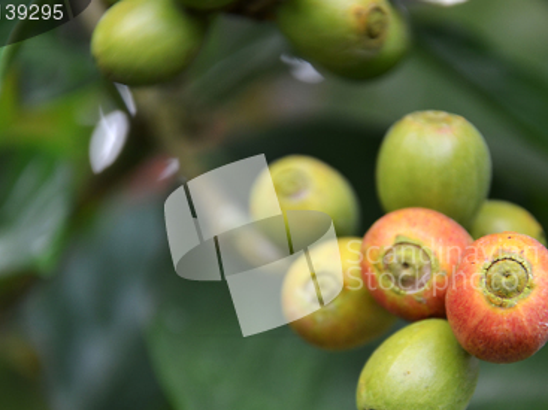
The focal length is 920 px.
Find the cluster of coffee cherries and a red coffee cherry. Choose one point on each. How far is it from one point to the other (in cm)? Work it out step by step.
Cluster of coffee cherries: pixel (424, 275), depth ≈ 10.8 cm
Red coffee cherry: pixel (505, 297), depth ≈ 9.9 cm
Difference across the image ≈ 0.8 cm
Depth difference = 10.8 − 9.9 = 0.9 cm
Straight-line distance = √(difference across the image² + depth difference²) = √(0.8² + 0.9²) = 1.2 cm
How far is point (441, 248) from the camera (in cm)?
10.7
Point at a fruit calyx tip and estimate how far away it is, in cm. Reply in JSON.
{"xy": [408, 266], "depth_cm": 10.7}
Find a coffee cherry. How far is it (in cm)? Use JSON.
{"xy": [415, 385], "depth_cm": 10.4}
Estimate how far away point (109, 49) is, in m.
0.120
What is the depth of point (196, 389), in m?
0.155
